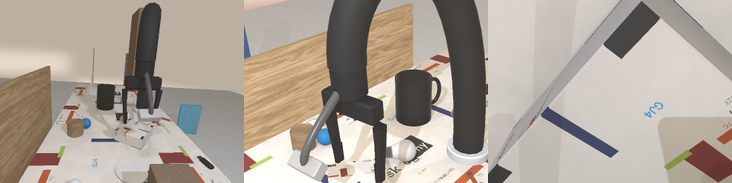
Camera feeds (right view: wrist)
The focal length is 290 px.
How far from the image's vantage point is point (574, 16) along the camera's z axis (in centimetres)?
13.1

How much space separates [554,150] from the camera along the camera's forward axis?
0.126 meters

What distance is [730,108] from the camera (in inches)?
4.04

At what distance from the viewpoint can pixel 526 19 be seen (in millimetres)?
135

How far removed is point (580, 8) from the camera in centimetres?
12.8

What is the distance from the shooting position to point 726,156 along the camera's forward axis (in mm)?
117

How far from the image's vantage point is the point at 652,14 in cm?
8.7

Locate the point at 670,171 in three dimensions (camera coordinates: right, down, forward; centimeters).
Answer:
(2.7, 3.6, 12.6)

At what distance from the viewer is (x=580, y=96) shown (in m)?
0.108

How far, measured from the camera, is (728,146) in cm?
11.3
